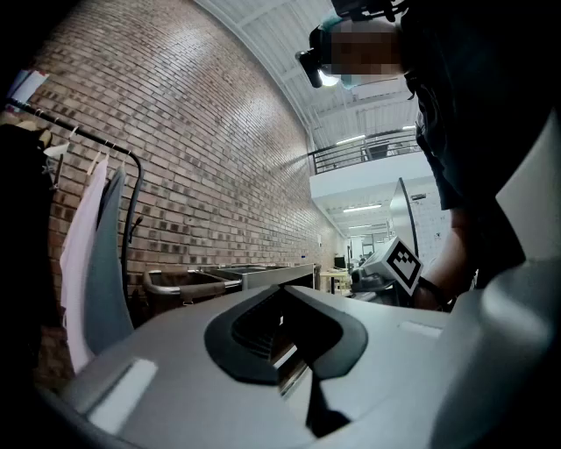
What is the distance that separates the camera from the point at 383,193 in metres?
2.708

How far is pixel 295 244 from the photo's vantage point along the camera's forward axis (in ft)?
6.693

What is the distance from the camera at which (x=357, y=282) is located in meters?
0.203

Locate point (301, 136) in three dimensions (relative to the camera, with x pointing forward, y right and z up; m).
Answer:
(3.183, 0.555, 2.352)

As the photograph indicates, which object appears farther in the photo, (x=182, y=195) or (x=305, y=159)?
(x=305, y=159)

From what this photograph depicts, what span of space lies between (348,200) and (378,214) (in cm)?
185.0

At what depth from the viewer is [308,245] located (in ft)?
8.418

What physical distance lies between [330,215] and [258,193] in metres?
3.571

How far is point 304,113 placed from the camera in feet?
11.517

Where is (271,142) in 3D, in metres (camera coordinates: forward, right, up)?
(1.775, -0.136, 1.194)

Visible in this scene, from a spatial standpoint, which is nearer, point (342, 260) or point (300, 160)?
point (300, 160)

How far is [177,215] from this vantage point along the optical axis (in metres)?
0.679

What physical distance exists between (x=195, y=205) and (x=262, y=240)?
73.7cm

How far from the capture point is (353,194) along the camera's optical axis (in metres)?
2.835

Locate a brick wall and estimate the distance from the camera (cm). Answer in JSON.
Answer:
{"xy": [202, 159], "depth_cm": 85.0}

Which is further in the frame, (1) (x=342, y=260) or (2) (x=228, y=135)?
(1) (x=342, y=260)

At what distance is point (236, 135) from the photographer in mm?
1168

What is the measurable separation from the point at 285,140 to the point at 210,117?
63.82 inches
